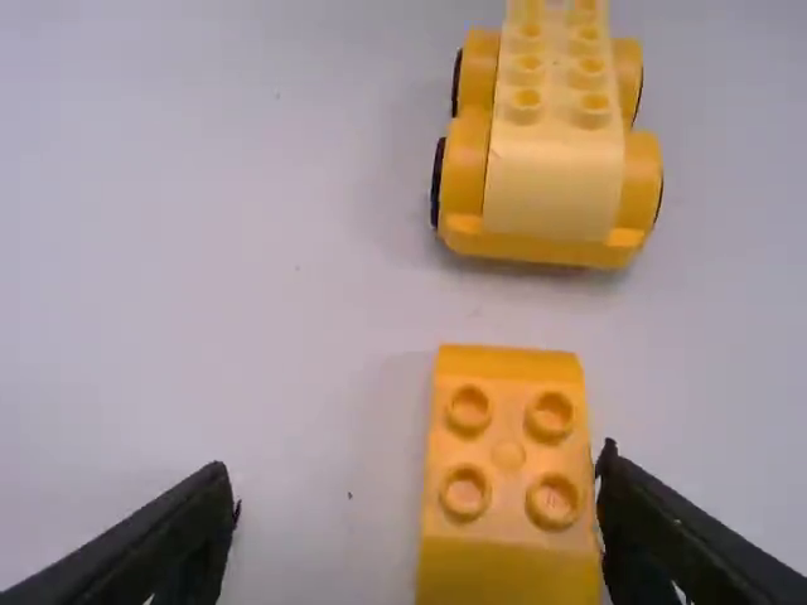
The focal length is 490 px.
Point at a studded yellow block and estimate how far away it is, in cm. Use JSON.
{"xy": [508, 538], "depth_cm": 8.4}
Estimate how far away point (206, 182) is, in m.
0.170
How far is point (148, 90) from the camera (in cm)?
20.4
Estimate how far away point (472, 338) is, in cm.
13.2
